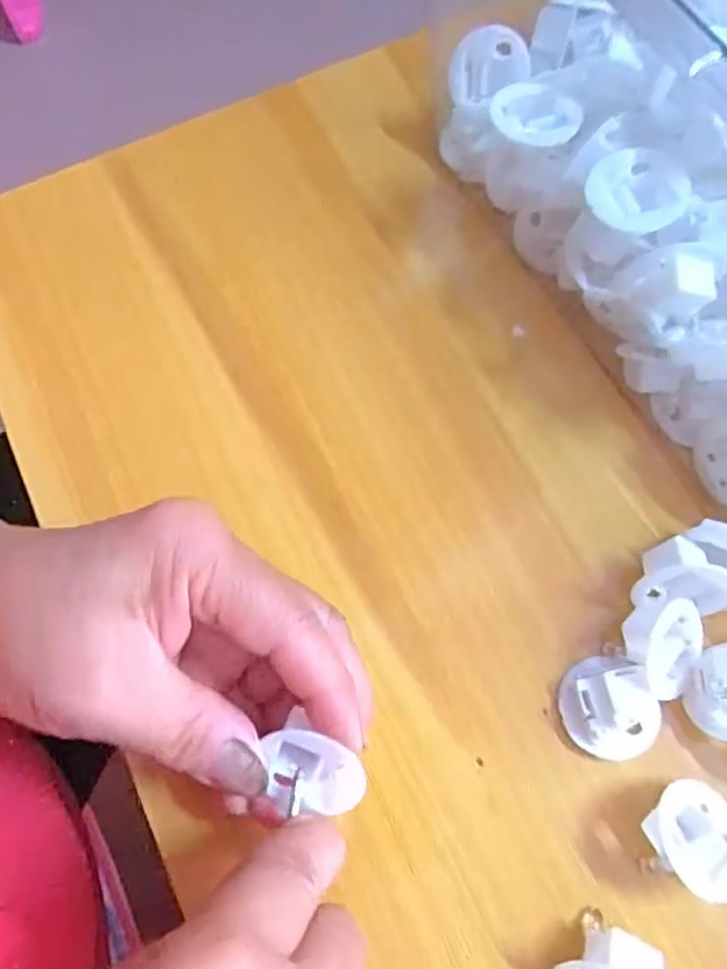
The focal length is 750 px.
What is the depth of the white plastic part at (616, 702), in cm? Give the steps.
Endpoints: (610, 656), (611, 762)
Physical size: about 3.5 cm
Apparent size = sqrt((611 - 610)^2 + (762 - 656)^2) = 106 px
Depth = focal length * physical size / apparent size = 750 * 3.5 / 106 = 24.8 cm
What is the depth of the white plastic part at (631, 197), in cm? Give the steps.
Endpoints: (583, 191), (691, 191)
Physical size: about 3.7 cm
Apparent size = 691 - 583 = 108 px
Depth = focal length * physical size / apparent size = 750 * 3.7 / 108 = 25.7 cm
